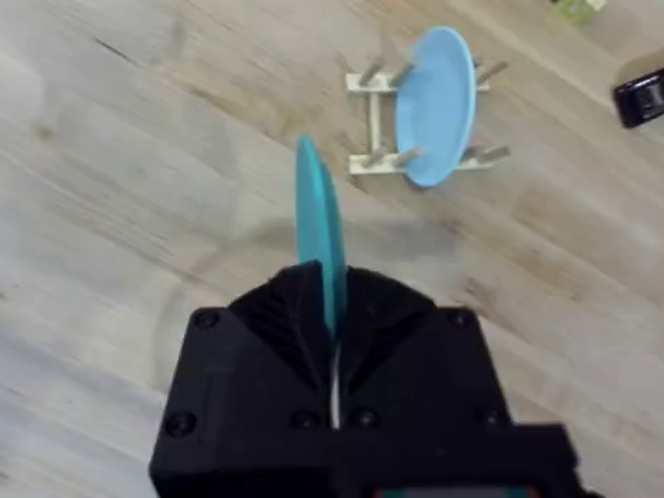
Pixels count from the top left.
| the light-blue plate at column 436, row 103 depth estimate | 36 centimeters |
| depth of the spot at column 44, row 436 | 40 centimeters |
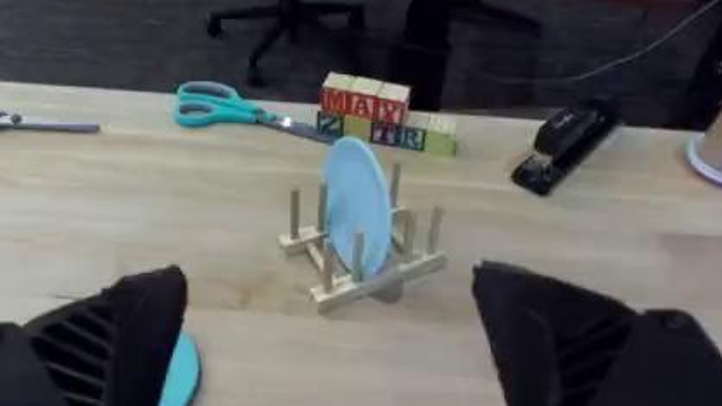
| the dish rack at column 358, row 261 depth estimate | 51 centimeters |
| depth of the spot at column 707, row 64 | 250 centimeters |
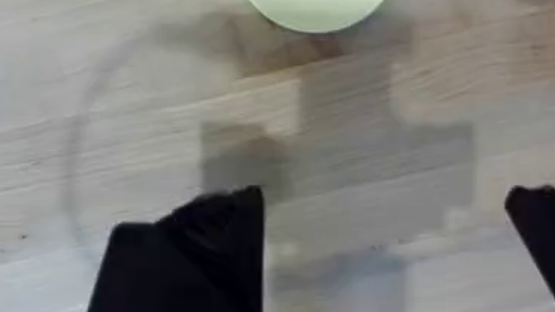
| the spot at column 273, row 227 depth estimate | 39 centimeters |
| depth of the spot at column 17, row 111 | 37 centimeters |
